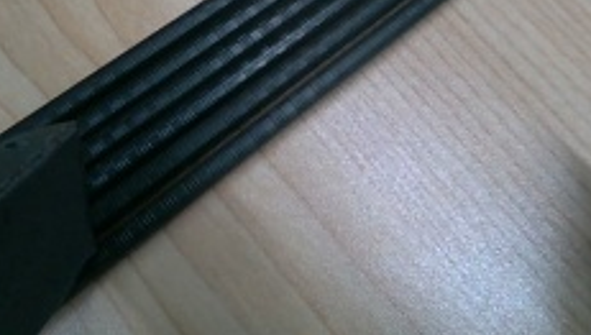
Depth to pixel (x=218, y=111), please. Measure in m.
0.106 meters
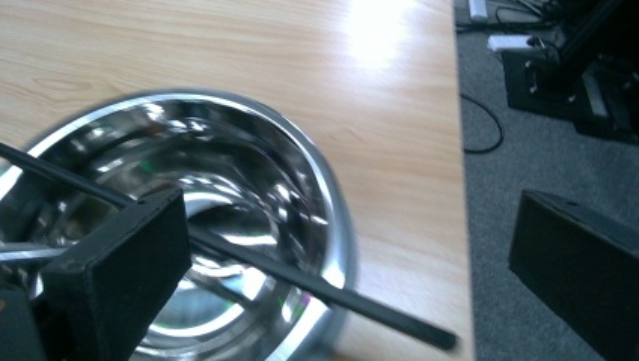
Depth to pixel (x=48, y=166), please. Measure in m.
0.130 meters
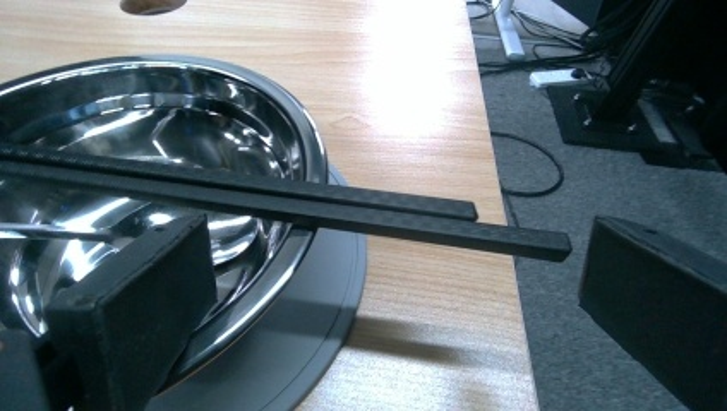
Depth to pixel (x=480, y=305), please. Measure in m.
0.141 meters
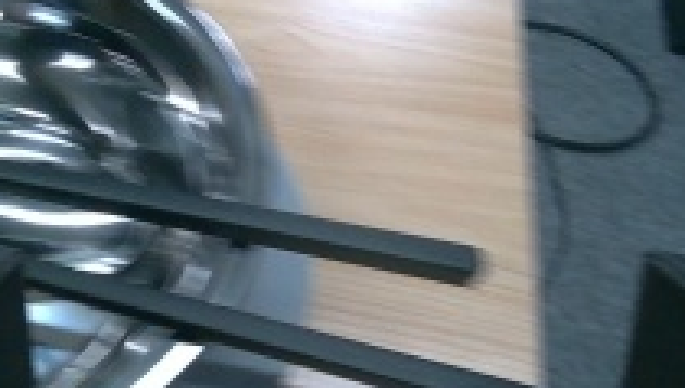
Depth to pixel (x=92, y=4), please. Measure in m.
0.172 meters
